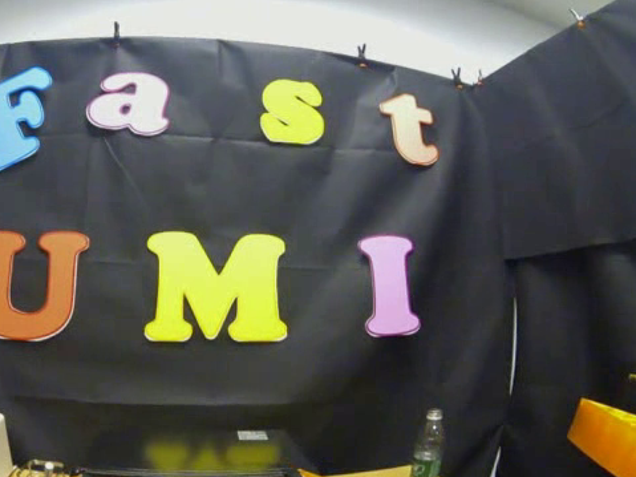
Q: camera to the point at <461, 423> distance pls
A: 38.7 inches.
Q: What depth would a depth sensor at the camera report for the point at <275, 425>?
A: 32.9 inches.
Q: Find the distance between the point at <154, 15> and the camera.
A: 42.9 inches.
Q: From the camera, how far is the point at <331, 11>?
A: 53.2 inches.
Q: how far away is the point at <397, 380> from the camera in this shot
A: 38.4 inches.
Q: How much more distant than the point at <355, 412> is the point at <424, 67>?
A: 19.7 inches.
